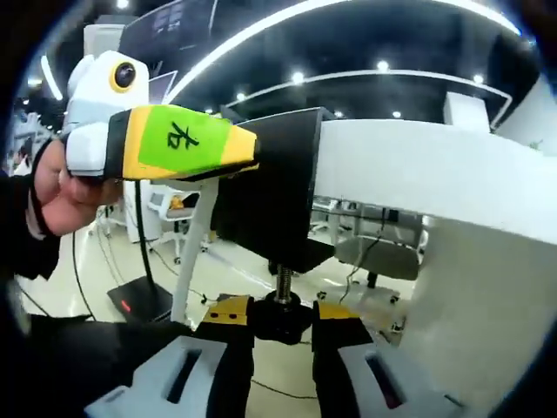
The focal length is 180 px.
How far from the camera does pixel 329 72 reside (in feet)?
8.381

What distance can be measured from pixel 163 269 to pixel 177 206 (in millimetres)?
535

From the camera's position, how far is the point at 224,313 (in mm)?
81

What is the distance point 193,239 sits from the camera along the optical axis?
0.602 metres

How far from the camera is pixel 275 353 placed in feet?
2.084

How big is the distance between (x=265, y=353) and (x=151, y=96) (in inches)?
46.89

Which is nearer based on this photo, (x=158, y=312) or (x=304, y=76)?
(x=158, y=312)

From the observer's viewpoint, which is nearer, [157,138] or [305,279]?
[157,138]

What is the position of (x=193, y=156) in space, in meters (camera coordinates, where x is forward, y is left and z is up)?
(0.049, 0.028, 0.016)

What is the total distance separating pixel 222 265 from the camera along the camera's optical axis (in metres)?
1.450

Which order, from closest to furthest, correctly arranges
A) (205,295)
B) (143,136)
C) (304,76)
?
(143,136) → (205,295) → (304,76)

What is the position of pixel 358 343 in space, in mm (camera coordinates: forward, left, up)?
(57, -29, -55)

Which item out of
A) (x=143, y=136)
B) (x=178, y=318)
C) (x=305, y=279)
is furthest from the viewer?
(x=305, y=279)

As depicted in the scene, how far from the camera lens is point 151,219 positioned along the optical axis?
58.07 inches

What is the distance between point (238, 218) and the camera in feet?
0.238

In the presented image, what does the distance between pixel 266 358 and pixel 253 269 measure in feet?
2.956

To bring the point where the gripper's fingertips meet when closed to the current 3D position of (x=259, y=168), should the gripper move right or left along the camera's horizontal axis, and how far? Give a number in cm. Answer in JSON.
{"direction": "left", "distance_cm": 2.1}

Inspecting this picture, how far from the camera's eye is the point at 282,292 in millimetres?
94

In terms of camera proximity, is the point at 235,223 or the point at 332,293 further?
the point at 332,293

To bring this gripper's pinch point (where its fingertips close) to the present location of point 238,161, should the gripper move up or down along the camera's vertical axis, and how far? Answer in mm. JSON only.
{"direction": "up", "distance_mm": 70}

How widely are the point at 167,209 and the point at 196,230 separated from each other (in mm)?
787

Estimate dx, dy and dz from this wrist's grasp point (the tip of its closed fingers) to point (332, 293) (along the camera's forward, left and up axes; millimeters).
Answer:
(1070, -319, -541)

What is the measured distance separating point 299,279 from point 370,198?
1.440m

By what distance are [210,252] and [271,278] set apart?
0.703 meters

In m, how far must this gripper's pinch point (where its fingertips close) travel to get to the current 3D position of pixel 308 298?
1.138

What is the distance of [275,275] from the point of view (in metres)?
1.410

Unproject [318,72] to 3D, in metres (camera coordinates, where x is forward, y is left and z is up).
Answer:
(2.610, -0.580, 2.478)
